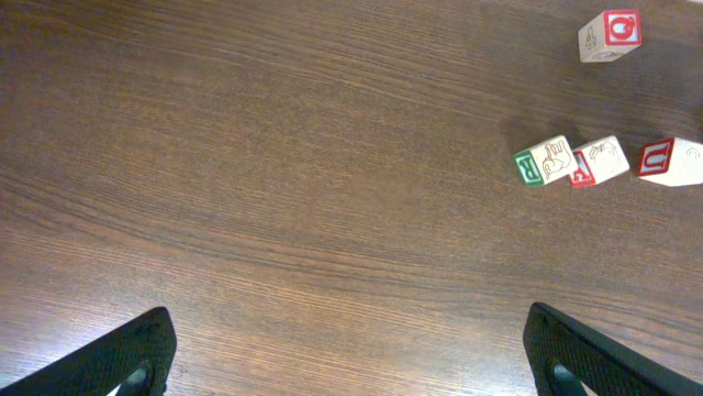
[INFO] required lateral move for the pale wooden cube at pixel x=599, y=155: right
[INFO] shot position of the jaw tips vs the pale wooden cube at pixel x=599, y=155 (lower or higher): lower
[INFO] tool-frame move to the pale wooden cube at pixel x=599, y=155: 196 mm right, then 20 mm down, then 196 mm forward
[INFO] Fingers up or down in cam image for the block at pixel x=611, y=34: up
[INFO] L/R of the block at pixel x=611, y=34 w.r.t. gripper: right
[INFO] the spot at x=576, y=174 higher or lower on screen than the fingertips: higher
